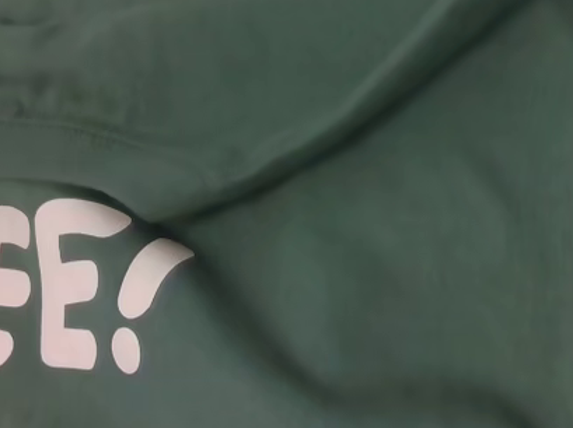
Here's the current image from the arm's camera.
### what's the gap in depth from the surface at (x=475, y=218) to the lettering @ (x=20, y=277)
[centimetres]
6.3 cm.

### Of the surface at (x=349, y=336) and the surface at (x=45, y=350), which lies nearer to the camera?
The surface at (x=349, y=336).

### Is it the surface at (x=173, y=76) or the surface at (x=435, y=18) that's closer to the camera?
The surface at (x=435, y=18).

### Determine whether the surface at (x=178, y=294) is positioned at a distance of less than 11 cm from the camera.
No.

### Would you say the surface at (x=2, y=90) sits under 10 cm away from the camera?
No.

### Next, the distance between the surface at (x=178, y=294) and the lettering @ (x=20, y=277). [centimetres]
6.5 cm.

